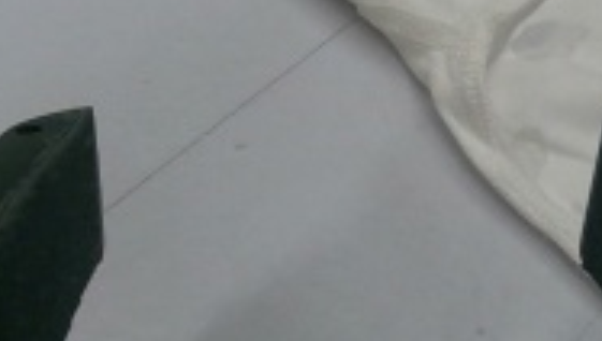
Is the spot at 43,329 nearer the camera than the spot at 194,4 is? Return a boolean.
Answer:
true
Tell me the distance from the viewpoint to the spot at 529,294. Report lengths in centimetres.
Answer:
14.8 centimetres
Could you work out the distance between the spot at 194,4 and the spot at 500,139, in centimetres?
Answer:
8.6 centimetres
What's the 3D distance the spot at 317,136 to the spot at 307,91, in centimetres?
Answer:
1.3 centimetres
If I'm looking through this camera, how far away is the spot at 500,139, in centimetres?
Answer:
16.2 centimetres
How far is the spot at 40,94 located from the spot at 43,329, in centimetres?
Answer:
9.5 centimetres
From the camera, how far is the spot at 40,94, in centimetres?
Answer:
16.8 centimetres
